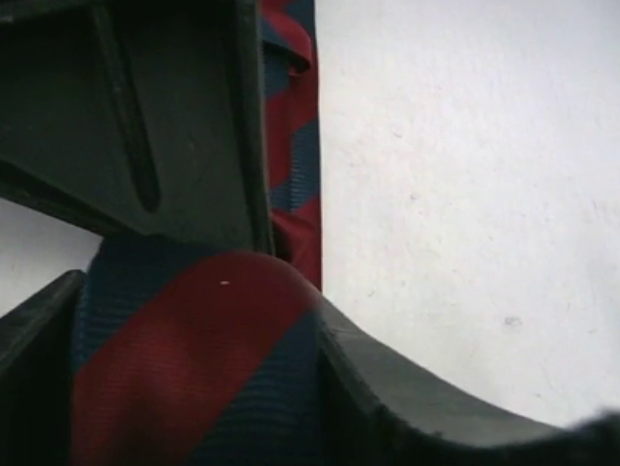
Quick one: the surface at (482, 332) nearer the lens than the surface at (345, 410)? (Y/N)
N.
Quick one: the surface at (556, 2) nearer the lens than the surface at (360, 225)? (Y/N)
N.
Quick one: the surface at (424, 410) nearer the lens than the surface at (436, 180)? (Y/N)
Y.
Where along the depth axis is the surface at (402, 21), counting from the camera?
230 millimeters.
